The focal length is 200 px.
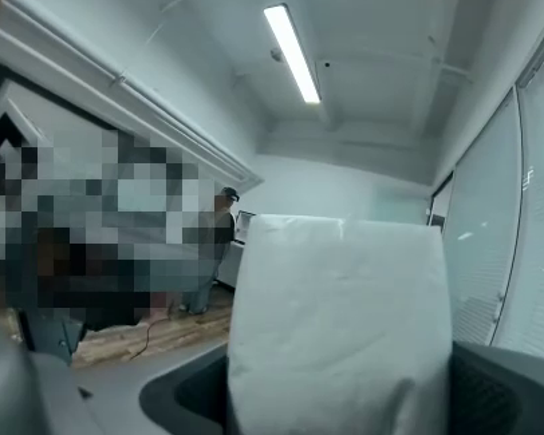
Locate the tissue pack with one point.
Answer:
(336, 345)

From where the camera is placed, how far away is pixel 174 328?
6.561ft

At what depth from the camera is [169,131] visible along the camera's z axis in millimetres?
2671

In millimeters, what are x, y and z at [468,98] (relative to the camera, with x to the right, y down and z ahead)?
(1930, -1394, 1342)

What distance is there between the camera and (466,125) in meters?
1.32

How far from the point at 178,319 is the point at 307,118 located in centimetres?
383.5

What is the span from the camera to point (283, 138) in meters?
3.91

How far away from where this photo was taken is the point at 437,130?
8.015 feet

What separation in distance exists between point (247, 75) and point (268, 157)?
4.904 feet

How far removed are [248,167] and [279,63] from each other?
168.4cm

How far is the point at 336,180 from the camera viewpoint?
10.281ft

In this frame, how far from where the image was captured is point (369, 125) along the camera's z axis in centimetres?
312.5

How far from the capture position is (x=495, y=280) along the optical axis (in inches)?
20.20

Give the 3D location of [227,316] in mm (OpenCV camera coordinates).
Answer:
(-665, 1316, 2634)

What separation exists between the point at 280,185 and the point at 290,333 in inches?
142.49

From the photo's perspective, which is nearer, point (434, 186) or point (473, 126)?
point (473, 126)

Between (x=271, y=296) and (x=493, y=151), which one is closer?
(x=271, y=296)

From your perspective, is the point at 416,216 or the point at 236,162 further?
the point at 236,162
